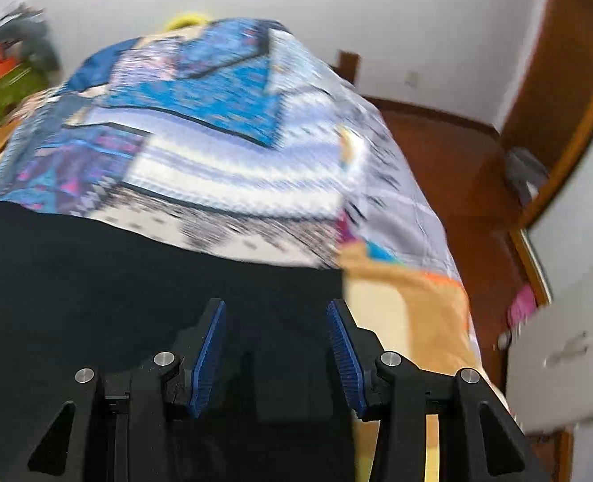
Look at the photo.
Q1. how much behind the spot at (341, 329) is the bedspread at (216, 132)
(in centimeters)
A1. 22

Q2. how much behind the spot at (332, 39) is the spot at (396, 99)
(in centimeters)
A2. 33

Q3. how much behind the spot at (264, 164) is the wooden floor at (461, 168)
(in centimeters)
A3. 99

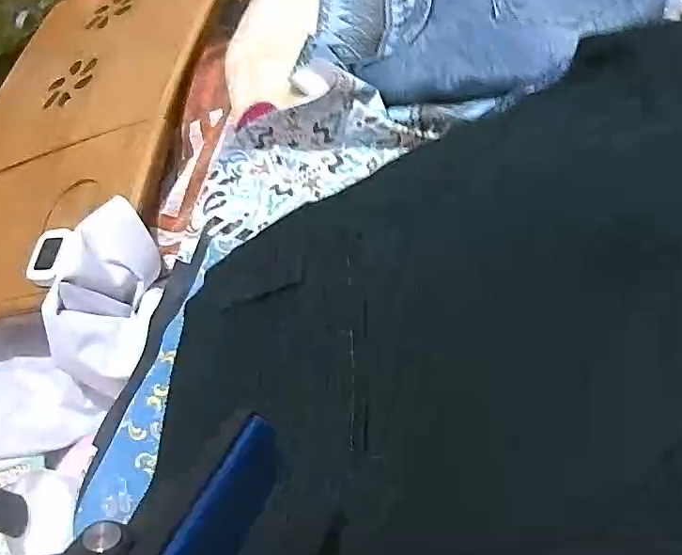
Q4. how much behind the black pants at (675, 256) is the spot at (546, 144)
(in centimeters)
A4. 6

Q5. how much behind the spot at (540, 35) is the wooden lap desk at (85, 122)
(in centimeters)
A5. 16

